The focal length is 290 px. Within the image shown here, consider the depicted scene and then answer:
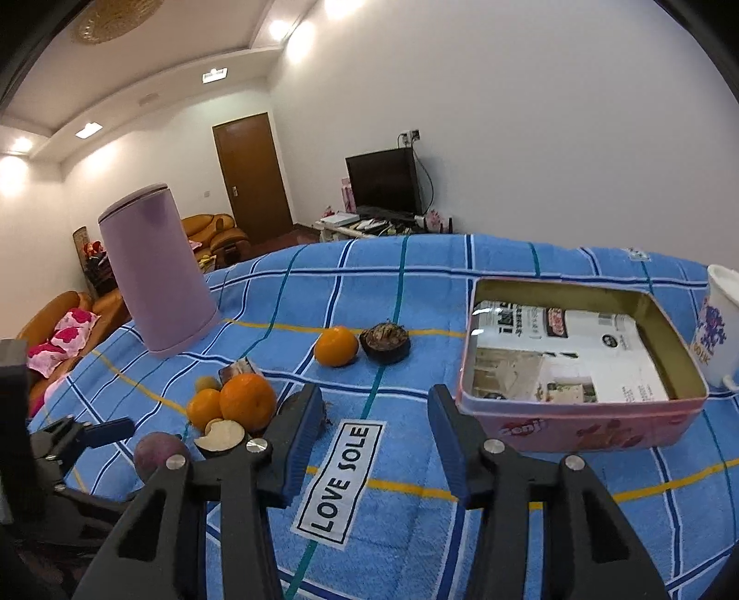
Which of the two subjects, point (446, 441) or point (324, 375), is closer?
point (446, 441)

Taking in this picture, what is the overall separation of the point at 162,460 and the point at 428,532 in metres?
0.179

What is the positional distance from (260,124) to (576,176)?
4305 millimetres

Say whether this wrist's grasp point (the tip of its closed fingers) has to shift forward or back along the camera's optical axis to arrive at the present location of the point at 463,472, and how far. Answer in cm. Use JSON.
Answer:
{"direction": "back", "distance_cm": 6.3}

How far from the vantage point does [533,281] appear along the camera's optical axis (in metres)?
0.240

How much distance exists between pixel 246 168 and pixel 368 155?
282.5 centimetres

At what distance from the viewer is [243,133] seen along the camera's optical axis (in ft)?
10.724

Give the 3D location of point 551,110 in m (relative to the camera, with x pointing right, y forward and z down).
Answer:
(0.755, 0.778, -0.887)

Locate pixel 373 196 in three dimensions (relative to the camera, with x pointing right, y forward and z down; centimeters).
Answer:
(-0.1, 195.4, -89.9)

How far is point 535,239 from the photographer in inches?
46.82

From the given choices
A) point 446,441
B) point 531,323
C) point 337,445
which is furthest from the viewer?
point 531,323

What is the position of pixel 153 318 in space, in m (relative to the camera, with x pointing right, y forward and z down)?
(-0.301, 0.303, -0.001)

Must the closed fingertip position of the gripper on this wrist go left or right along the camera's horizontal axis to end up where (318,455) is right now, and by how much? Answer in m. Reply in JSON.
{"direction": "left", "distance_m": 0.039}

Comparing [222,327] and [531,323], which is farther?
[222,327]

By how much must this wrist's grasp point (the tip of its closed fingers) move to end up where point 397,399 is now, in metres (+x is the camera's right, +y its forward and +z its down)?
(0.018, 0.086, 0.026)

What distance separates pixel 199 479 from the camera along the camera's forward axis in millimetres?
61

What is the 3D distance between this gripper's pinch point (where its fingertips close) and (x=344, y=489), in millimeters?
76

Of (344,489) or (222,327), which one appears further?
(222,327)

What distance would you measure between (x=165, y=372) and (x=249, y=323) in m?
0.138

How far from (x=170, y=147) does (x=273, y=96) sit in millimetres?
1699

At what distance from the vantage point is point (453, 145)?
4.355 ft

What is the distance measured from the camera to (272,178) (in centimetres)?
382.3

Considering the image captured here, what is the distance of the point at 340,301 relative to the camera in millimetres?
333

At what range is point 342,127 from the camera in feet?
6.929

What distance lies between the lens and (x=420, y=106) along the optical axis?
1352 mm

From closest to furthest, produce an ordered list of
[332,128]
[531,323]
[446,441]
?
[446,441] → [531,323] → [332,128]

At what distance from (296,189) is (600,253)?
4.112 m
